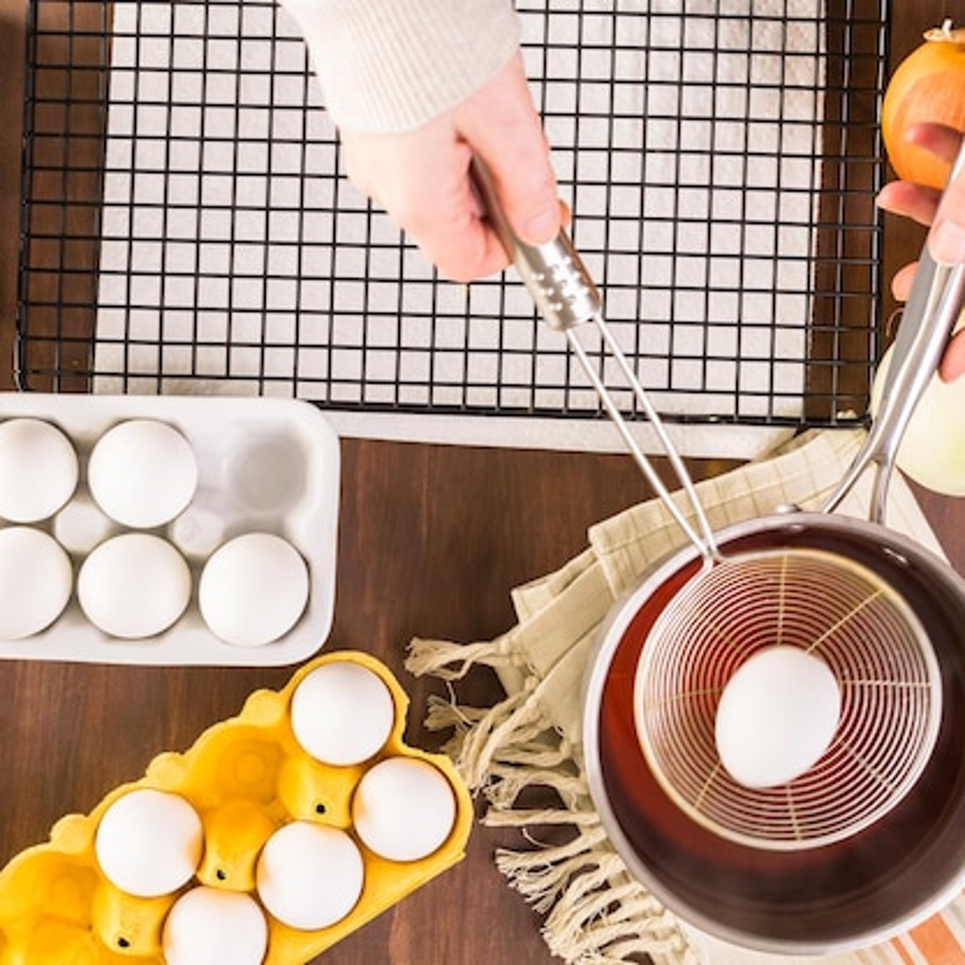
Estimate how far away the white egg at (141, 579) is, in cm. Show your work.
Endpoints: (76, 585), (192, 585)
Physical size: about 6.1 cm
Apparent size = 192 - 76 = 116 px
Focal length: about 1290 px
Distance from the camera = focal length * physical size / apparent size = 1290 * 6.1 / 116 = 67.8 cm
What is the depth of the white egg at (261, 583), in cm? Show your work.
Endpoints: (254, 532), (254, 647)
Physical size: about 6.0 cm
Apparent size = 647 - 532 = 115 px
Distance from the camera = focal length * physical size / apparent size = 1290 * 6.0 / 115 = 67.3 cm
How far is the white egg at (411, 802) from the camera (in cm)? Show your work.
Endpoints: (352, 809), (457, 809)
Physical size: about 5.6 cm
Apparent size = 457 - 352 = 105 px
Distance from the camera = focal length * physical size / apparent size = 1290 * 5.6 / 105 = 68.8 cm
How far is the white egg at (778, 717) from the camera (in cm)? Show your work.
Endpoints: (778, 645), (778, 787)
Physical size: about 6.9 cm
Apparent size = 787 - 645 = 142 px
Distance from the camera = focal length * physical size / apparent size = 1290 * 6.9 / 142 = 62.7 cm
